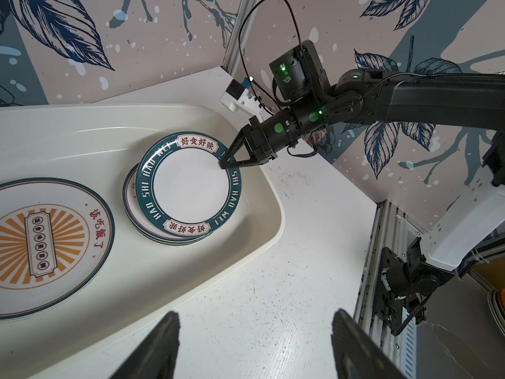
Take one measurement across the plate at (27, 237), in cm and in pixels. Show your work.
True span ~ 17.7 cm
Edge pixels: (27, 178), (27, 315)
Span in pixels = 315 - 178 = 137 px
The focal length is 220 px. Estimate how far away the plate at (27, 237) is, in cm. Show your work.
Depth = focal length * true span / span in pixels = 220 * 17.7 / 137 = 28.4 cm
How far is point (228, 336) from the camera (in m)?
0.350
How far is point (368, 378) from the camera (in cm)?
6.7
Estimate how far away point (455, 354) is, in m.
0.528
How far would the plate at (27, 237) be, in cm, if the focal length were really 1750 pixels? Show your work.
Depth = focal length * true span / span in pixels = 1750 * 17.7 / 137 = 226.1 cm
